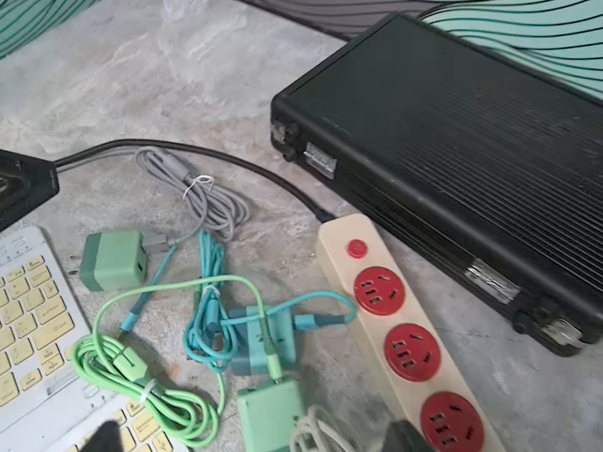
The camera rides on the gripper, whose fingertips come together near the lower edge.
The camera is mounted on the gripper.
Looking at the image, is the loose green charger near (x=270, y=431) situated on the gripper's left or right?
Looks like right.

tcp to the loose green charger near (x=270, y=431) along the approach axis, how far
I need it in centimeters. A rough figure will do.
The loose green charger near (x=270, y=431) is 11 centimeters ahead.

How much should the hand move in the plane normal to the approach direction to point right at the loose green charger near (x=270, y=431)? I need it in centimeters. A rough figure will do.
The sideways and vertical offset from the gripper's axis to the loose green charger near (x=270, y=431) is 1 centimeter to the right and 14 centimeters down.

